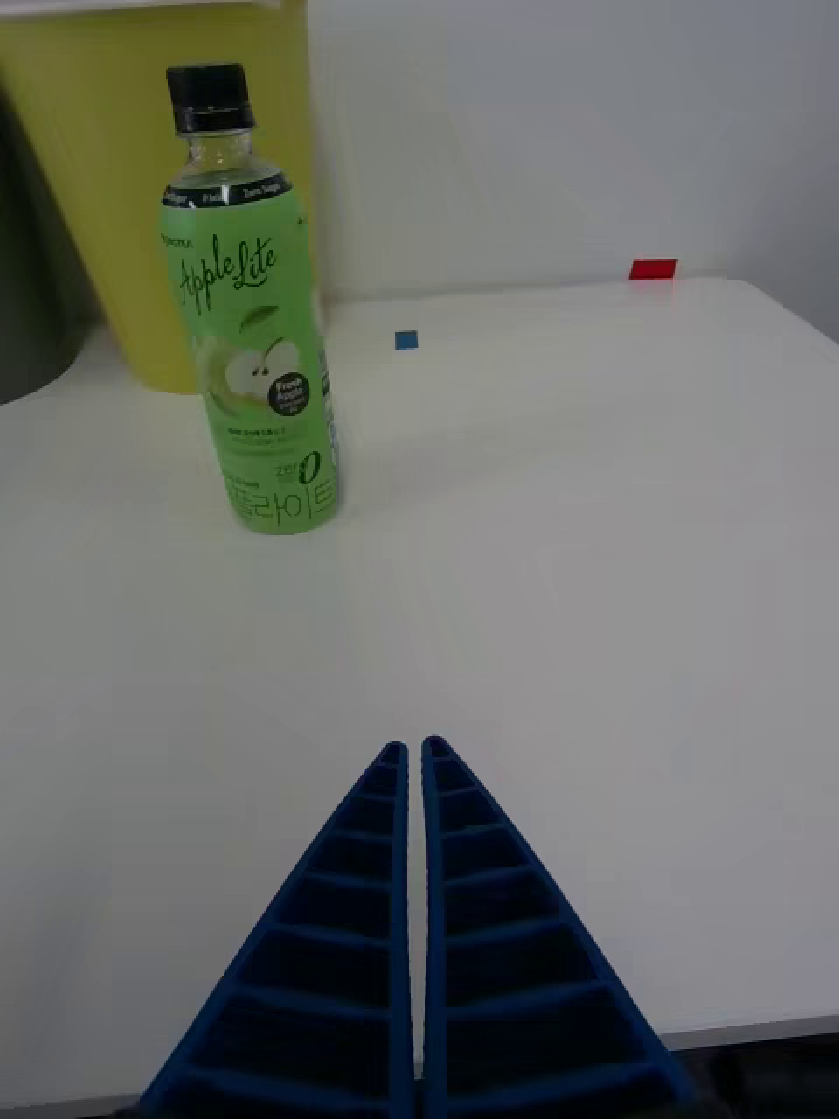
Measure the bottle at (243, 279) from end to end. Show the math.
Real size ≈ 20.1 cm
Opposite edges: (203, 65), (290, 531)
Size in pixels = √((290 − 203)² + (531 − 65)²) = 474 px
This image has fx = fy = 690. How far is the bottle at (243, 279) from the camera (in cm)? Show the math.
Distance = focal length × real size / size in pixels = 690 × 20.1 / 474 = 29.3 cm
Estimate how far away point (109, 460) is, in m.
0.442
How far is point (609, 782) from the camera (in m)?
0.242
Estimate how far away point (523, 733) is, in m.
0.260
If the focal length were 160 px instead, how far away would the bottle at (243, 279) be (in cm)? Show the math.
Distance = focal length × real size / size in pixels = 160 × 20.1 / 474 = 6.8 cm
